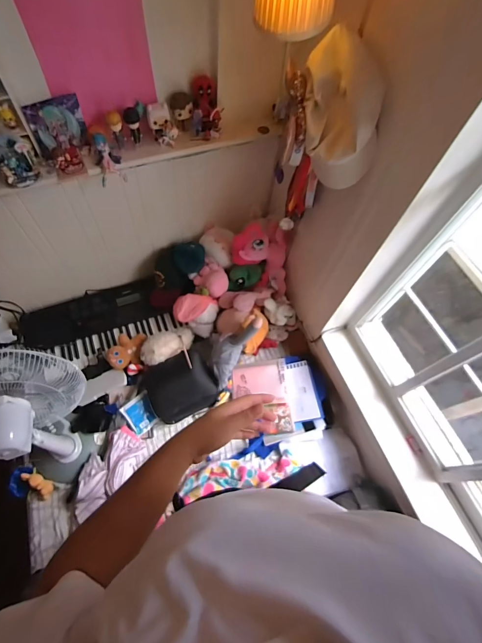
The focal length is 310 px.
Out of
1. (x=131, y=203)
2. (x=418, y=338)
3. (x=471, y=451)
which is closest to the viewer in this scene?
(x=131, y=203)

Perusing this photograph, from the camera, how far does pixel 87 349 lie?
4.214ft

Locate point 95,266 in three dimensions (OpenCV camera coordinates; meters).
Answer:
(-0.629, -0.229, 1.297)

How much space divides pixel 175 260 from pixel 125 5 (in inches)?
28.53

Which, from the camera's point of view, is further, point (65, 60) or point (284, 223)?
point (284, 223)

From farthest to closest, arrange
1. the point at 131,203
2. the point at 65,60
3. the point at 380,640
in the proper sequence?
the point at 131,203, the point at 65,60, the point at 380,640

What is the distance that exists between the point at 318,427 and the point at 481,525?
52.4 centimetres

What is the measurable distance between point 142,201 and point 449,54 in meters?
0.88

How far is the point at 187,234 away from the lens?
52.17 inches

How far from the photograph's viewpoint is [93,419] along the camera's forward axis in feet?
3.78

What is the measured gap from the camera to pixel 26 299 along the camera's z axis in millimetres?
1286

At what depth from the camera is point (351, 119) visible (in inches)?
28.61

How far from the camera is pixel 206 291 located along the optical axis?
1256mm

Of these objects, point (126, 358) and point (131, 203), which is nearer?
point (131, 203)

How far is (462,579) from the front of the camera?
0.689 ft

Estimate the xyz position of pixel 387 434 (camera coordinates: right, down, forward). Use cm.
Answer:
(49.6, 39.4, 109.9)

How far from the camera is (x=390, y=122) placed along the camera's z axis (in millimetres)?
739

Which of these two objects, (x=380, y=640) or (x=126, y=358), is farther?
(x=126, y=358)

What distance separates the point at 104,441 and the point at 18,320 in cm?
65.8

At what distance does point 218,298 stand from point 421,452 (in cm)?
89.1

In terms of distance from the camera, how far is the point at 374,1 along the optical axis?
0.69 meters

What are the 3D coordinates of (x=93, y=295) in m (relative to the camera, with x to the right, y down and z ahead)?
(-0.669, -0.111, 1.352)

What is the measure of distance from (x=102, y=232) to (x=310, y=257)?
78.1cm
